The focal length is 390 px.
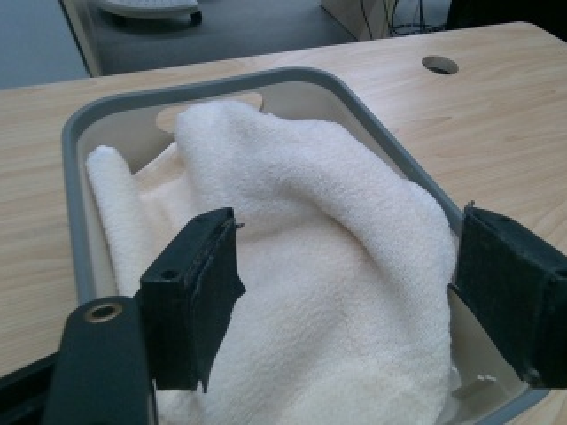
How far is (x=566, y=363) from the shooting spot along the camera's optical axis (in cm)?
6.8

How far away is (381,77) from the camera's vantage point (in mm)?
474

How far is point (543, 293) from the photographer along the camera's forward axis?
6.7 cm

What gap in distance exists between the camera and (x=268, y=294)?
18.5 cm

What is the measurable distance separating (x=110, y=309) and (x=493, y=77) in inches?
21.71

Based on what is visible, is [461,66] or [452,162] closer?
[452,162]

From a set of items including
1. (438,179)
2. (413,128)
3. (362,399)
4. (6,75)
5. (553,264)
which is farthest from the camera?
(6,75)

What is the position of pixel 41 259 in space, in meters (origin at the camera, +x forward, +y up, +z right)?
(0.287, -0.034, -0.173)

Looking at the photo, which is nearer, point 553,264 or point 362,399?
point 553,264

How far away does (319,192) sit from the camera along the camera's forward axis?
0.649ft

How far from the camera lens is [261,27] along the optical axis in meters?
1.77

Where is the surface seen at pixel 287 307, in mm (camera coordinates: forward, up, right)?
(179, -44, 2)

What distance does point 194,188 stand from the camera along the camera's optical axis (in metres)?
0.25

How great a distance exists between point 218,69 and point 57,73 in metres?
1.11

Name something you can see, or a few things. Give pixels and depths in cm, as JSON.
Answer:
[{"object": "heaped white towel", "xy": [323, 266], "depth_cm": 19.3}, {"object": "grey tub", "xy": [78, 231], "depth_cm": 19.5}]

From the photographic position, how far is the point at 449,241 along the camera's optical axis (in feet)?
0.68

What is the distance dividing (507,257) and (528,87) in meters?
0.51

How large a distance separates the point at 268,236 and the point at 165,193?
107mm
